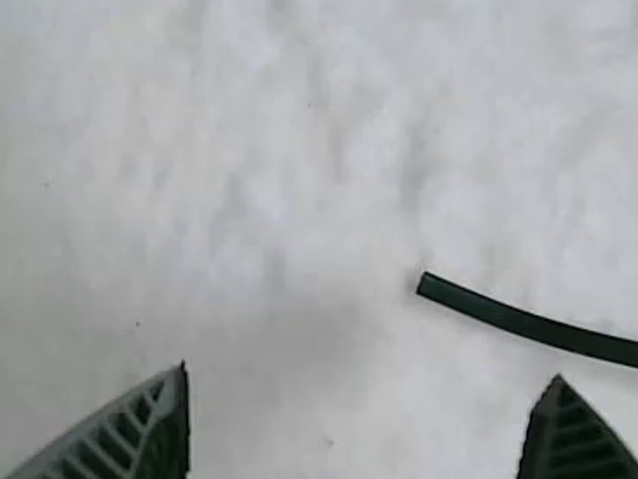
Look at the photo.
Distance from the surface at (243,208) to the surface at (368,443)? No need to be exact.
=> 5 centimeters
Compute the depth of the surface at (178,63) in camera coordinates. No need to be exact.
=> 17 centimeters
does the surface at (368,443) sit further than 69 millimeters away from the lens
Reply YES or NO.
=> YES
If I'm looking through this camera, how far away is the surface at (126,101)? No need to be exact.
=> 17 centimeters
